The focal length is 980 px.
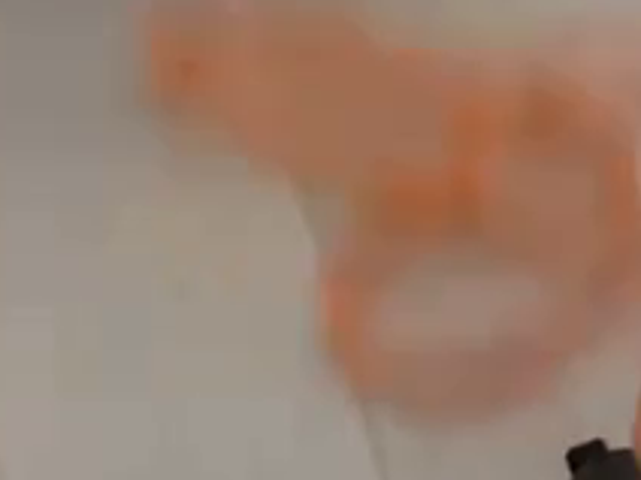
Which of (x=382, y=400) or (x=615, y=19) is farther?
(x=615, y=19)

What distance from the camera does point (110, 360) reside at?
0.454ft

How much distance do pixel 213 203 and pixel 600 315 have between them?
0.193 ft

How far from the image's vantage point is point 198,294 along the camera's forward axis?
5.60 inches

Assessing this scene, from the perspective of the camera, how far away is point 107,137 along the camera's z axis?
0.158 metres

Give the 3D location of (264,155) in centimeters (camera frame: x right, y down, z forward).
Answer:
(-0.7, -1.2, 15.3)

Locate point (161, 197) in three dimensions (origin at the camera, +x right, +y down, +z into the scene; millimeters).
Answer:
(-22, -6, 151)

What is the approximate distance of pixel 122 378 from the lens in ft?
0.449

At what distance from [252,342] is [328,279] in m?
0.014

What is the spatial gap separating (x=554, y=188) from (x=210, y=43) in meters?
0.061

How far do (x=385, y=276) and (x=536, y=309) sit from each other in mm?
22

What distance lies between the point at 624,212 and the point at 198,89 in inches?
2.71

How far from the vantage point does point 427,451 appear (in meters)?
0.126

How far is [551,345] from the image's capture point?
0.131 m

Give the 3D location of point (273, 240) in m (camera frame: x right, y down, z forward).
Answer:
(-0.006, 0.000, 0.145)

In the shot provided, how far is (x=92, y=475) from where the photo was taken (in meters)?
0.130

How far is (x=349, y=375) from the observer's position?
13.3 cm

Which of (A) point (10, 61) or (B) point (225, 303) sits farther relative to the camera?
(A) point (10, 61)

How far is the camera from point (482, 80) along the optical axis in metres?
0.157

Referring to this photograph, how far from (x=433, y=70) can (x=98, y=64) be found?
52 mm
